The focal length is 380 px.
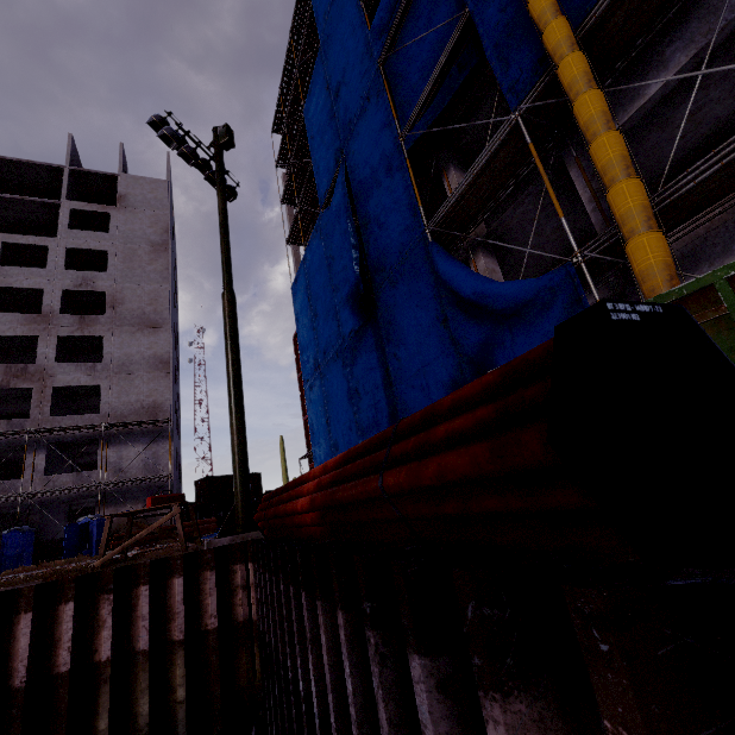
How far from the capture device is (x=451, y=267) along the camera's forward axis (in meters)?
10.4

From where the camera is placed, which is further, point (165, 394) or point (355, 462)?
point (165, 394)

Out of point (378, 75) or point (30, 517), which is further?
point (30, 517)

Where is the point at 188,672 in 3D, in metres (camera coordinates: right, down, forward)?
(-2.82, 4.82, 6.00)

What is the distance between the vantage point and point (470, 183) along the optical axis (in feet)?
35.0

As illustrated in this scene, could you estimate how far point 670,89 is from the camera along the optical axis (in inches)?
310

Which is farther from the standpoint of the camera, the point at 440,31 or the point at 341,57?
the point at 341,57

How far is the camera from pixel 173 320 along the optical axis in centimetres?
3433

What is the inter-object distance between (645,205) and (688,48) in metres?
4.87

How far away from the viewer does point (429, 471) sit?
68.0 inches

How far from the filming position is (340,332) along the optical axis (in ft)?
63.1

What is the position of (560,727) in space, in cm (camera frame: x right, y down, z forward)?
(56, 105, 112)

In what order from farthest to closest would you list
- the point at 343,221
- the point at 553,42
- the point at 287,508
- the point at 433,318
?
the point at 343,221, the point at 433,318, the point at 553,42, the point at 287,508

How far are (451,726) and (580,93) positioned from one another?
846 cm

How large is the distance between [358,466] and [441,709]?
1.38 m

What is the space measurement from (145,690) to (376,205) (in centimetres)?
1526

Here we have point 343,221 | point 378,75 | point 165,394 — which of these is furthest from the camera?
point 165,394

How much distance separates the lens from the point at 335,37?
18.7 m

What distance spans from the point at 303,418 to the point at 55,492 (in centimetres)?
1744

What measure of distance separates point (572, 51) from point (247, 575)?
1086cm

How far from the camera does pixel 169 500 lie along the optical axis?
8.11m

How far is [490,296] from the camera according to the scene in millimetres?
8880

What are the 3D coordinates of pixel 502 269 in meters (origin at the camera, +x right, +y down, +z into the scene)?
(5.13, -3.72, 14.46)
